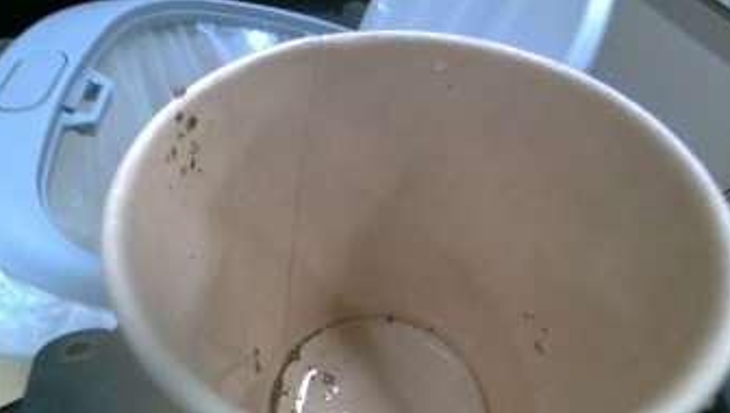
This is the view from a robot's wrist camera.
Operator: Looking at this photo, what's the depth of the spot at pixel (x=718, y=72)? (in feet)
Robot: That's 4.1 feet.
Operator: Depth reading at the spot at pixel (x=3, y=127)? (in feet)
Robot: That's 0.6 feet.
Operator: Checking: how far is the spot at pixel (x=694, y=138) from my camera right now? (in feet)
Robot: It's roughly 4.4 feet from the lens.
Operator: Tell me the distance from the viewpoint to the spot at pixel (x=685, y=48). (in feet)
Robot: The depth is 4.2 feet.
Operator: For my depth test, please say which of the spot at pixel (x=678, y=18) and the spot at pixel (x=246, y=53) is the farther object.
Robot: The spot at pixel (x=678, y=18) is farther.
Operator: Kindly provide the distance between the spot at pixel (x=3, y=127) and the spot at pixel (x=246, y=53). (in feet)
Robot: The distance is about 0.4 feet.
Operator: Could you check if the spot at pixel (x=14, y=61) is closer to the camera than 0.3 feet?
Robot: No.
